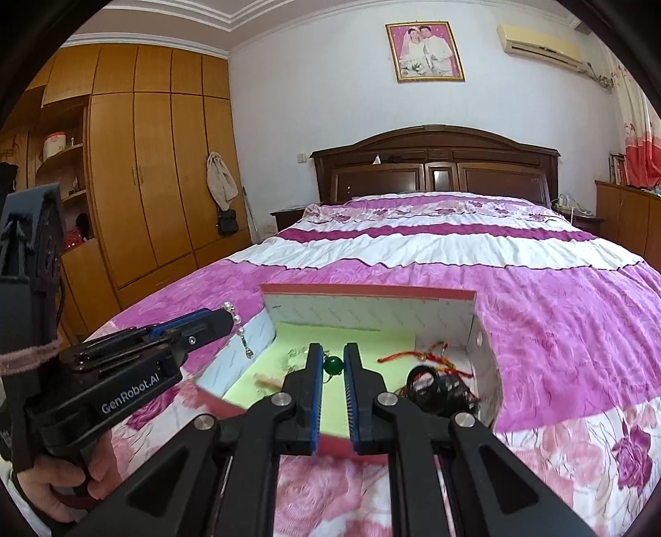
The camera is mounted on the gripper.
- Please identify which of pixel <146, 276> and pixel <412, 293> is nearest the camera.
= pixel <412, 293>
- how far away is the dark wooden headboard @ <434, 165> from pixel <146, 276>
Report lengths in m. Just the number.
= 2.31
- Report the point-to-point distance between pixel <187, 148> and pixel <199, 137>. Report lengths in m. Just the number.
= 0.18
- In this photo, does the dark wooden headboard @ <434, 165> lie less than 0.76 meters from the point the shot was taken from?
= No
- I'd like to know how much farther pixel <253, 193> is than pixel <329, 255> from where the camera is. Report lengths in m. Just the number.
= 1.68
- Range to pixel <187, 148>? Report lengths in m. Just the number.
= 1.69
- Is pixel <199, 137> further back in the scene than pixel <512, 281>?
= Yes
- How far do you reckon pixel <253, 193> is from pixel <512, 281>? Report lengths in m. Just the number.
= 2.47
